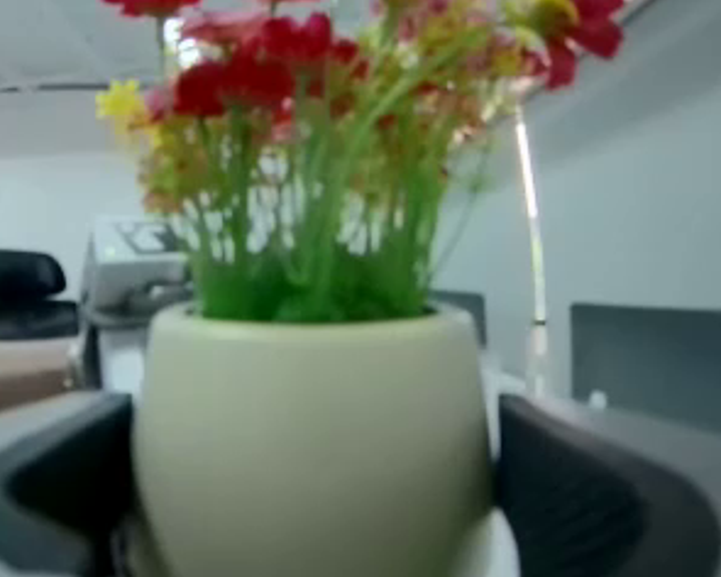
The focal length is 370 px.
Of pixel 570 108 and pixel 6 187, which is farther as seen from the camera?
pixel 6 187

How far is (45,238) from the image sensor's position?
3.363 m

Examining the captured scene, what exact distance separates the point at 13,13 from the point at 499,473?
166.12 inches

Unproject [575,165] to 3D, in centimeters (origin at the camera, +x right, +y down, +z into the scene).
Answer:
(72.9, -38.4, 113.1)

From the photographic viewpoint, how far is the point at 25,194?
10.696ft

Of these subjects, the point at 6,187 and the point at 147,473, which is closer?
the point at 147,473

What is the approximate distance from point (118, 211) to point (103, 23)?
209.0 cm

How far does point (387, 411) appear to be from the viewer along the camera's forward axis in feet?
0.210

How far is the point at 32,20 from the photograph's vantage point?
1.970 metres

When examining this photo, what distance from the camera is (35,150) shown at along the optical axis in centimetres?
326.5

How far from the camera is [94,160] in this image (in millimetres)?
3501

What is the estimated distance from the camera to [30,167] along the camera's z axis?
10.692 ft

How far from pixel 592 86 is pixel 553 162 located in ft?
1.027

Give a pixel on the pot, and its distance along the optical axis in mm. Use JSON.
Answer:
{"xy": [316, 465], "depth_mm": 61}

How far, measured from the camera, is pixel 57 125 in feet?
10.927

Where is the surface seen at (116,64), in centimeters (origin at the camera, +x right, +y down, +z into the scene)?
(-269.8, -246.9, 307.2)

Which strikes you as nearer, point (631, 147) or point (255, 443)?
point (255, 443)

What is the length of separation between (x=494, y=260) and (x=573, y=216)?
56.9 cm
